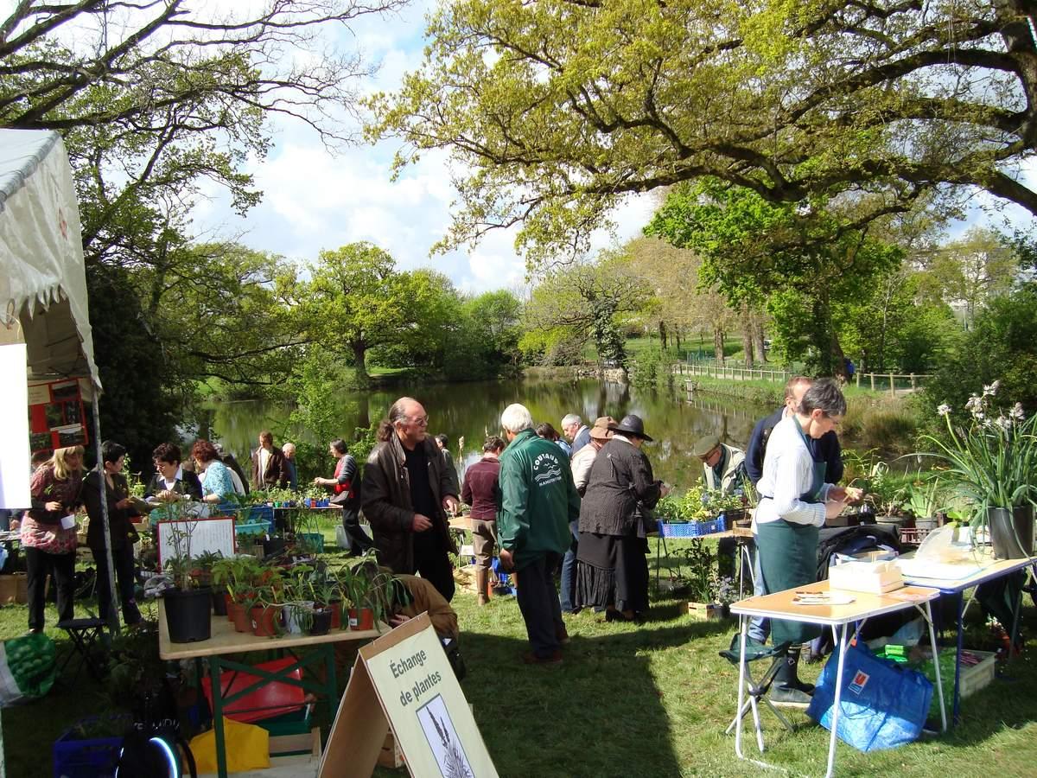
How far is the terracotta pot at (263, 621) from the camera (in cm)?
385.7
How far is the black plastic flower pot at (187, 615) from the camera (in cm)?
377.3
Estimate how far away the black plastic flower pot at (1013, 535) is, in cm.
488.7
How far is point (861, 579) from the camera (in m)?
4.25
